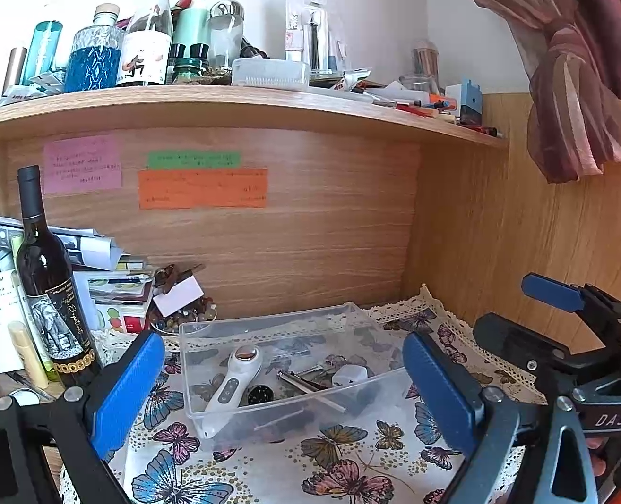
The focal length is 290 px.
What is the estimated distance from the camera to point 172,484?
0.184 meters

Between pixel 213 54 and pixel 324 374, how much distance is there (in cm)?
43.6

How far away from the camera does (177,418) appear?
26.3cm

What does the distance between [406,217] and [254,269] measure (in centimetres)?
32.7

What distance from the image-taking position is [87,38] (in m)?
0.155

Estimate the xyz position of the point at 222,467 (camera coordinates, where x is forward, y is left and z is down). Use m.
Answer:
(0.216, 0.080, 0.212)

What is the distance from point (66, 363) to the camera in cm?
22.8

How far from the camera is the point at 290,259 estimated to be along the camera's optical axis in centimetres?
51.6

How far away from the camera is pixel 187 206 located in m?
0.419

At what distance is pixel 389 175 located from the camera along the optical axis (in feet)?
1.759

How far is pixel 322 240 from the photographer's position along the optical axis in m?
0.527

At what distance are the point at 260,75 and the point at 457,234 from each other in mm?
424

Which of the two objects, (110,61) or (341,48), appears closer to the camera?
(110,61)

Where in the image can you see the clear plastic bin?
(294, 361)

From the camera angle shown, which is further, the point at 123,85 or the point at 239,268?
the point at 239,268

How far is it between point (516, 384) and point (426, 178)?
0.415 meters

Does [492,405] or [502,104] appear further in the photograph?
[502,104]

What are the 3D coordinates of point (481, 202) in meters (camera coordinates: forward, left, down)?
(0.418, -0.285, -0.081)
